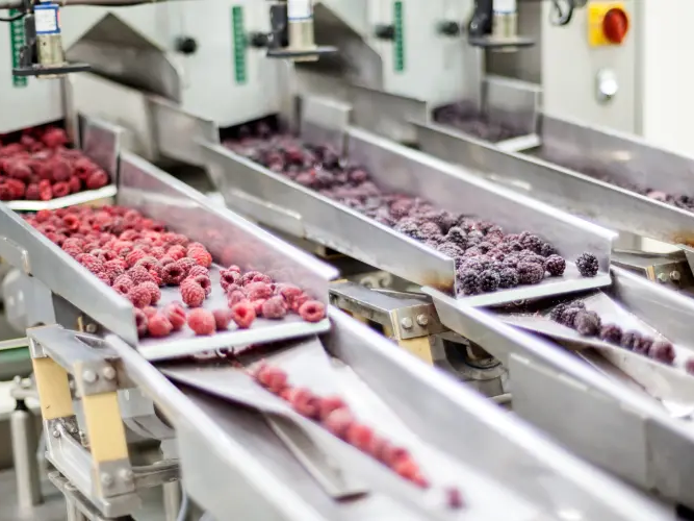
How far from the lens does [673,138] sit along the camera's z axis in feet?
12.7

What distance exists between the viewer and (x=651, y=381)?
84.5 inches

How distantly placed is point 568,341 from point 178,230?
1088mm

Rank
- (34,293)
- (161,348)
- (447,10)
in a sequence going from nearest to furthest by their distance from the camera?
1. (161,348)
2. (34,293)
3. (447,10)

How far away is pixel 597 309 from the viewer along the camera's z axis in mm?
2454

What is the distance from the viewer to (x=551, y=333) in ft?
7.50

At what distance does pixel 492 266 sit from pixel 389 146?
951mm

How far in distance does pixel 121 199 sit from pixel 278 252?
2.83 feet

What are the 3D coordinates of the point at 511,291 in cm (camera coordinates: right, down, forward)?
(35, 7, 245)

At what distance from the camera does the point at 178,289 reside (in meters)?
2.51

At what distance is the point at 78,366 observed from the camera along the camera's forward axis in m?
2.01

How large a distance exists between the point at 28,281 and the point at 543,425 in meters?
1.36

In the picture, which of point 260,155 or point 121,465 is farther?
point 260,155

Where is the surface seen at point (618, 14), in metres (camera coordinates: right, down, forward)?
(0.91, -0.83, 3.81)

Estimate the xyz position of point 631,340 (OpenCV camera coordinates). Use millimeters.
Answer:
(560, 157, 2241)

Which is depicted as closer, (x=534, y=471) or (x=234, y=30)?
(x=534, y=471)

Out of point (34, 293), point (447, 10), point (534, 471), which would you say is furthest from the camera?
point (447, 10)

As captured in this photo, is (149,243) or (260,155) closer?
(149,243)

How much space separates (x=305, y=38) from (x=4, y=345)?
138cm

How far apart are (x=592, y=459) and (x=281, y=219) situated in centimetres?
136

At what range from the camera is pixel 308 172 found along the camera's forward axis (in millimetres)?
3306

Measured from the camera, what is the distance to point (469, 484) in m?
1.81

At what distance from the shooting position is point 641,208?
2940mm
